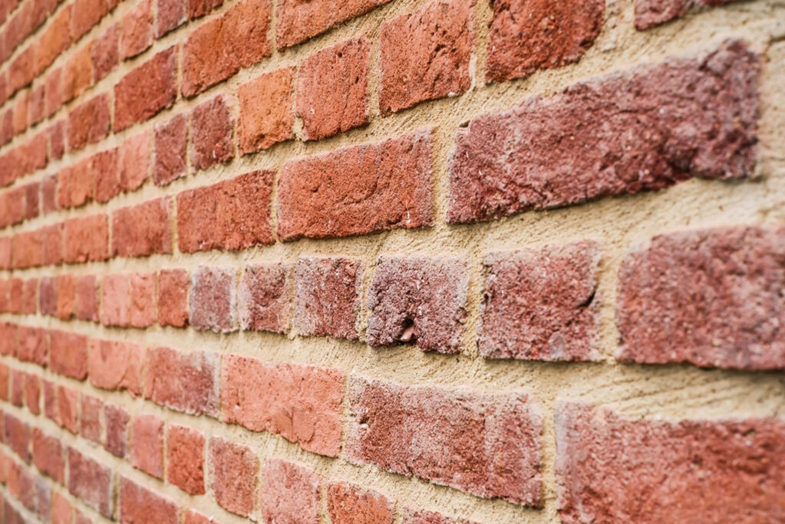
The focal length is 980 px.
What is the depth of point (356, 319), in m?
0.667
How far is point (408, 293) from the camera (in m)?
0.624
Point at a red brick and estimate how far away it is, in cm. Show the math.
Location: (610, 138)
Edge pixels: (450, 183), (756, 98)
Size in the image = √((756 - 450)² + (183 - 98)²) = 318 px
True size ≈ 16.5 cm
Distance = focal length · true size / size in the image = 980 · 16.5 / 318 = 50.8 cm
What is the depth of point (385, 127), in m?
0.647
